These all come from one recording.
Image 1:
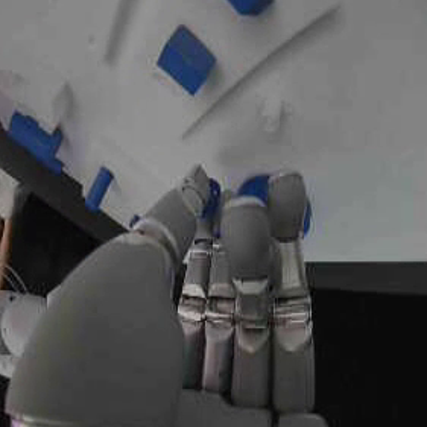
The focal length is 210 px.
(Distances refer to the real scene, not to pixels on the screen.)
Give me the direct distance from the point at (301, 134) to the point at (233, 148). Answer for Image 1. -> approx 0.046 meters
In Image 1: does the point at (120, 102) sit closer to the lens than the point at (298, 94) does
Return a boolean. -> false
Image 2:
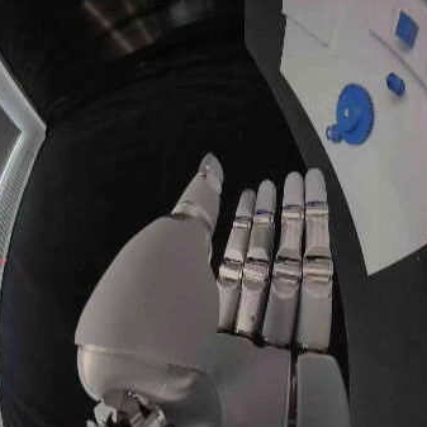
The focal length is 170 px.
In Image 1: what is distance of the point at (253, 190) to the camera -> The camera is 0.150 meters from the point at (253, 190).
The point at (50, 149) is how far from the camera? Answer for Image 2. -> Its depth is about 1.091 meters.
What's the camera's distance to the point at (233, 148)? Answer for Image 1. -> It's roughly 0.145 meters from the lens.
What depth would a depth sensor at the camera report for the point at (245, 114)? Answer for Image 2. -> The point at (245, 114) sits about 0.880 meters away.
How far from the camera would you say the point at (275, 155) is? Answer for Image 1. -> 0.136 meters or so.
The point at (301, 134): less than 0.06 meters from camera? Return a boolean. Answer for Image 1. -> false
